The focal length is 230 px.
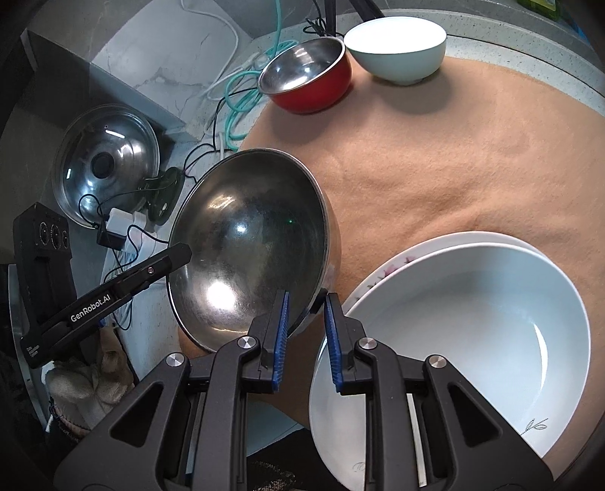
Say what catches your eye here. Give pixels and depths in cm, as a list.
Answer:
- tan mat (435,162): 16.1 cm

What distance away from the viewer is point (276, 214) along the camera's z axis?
0.178 meters

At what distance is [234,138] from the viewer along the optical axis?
0.370m

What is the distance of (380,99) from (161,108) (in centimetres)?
41.9

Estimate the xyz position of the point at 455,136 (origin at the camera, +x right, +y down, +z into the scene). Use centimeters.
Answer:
(13.6, -8.9, 15.6)

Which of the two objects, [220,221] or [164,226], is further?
[164,226]

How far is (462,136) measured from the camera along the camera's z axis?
0.152m

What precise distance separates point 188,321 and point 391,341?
0.151m

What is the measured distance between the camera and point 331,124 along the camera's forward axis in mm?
227

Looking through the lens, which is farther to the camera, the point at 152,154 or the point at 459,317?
the point at 152,154

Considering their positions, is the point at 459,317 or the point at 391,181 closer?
the point at 459,317

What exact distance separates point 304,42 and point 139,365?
0.690 m

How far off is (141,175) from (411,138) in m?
0.568

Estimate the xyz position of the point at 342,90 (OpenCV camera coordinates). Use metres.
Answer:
(0.044, -0.160, 0.211)

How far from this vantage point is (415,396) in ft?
0.202

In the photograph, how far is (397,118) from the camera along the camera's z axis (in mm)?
189

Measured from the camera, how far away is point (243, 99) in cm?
40.0

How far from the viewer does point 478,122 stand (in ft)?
0.476
